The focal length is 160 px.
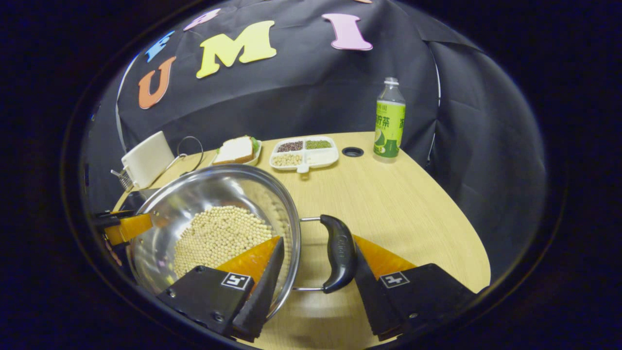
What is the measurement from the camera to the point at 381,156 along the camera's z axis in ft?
1.032

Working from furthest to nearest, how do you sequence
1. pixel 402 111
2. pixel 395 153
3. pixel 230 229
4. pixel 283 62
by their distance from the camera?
pixel 283 62 → pixel 395 153 → pixel 402 111 → pixel 230 229

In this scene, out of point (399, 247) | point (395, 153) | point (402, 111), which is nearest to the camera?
point (399, 247)

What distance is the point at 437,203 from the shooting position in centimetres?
19.8

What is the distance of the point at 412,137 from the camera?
1.957 ft

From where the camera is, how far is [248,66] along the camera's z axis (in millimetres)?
411

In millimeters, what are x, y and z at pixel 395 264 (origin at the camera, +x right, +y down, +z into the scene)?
(56, 66, 80)

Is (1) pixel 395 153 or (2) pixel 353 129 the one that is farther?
(2) pixel 353 129

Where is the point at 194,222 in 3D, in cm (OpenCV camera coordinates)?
(-19.4, 8.1, 19.2)

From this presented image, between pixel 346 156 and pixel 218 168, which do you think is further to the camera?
pixel 346 156

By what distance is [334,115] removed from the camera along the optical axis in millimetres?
569

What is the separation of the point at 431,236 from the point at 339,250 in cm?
15.3

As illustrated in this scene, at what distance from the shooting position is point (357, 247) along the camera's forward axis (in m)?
0.111

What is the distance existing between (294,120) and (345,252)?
57.4cm

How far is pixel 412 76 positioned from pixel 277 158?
0.677 m

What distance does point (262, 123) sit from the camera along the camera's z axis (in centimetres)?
56.3

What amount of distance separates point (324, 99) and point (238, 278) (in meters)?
0.621

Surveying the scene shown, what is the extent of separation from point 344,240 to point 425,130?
29.66 inches

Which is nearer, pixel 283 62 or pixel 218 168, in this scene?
pixel 218 168

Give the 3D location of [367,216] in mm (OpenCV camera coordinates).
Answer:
(79, 61, 209)

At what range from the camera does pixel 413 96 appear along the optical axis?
480mm

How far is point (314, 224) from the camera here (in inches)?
8.21

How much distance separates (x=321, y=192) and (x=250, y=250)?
0.174m
